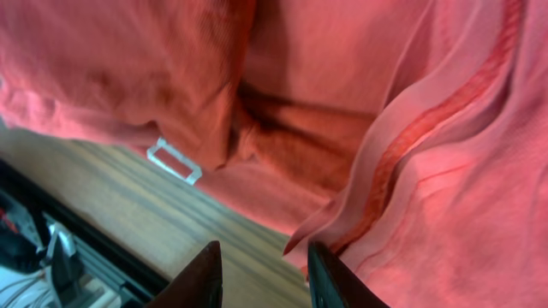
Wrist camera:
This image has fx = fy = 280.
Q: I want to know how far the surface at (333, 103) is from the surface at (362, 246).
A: approx. 58 mm
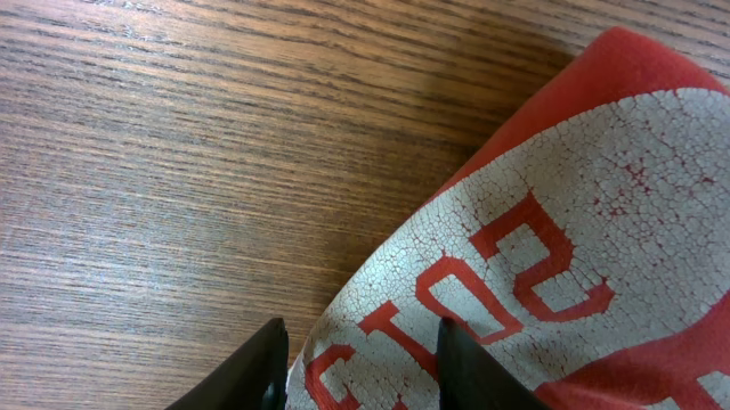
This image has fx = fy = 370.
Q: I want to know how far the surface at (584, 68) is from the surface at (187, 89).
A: approx. 91 mm
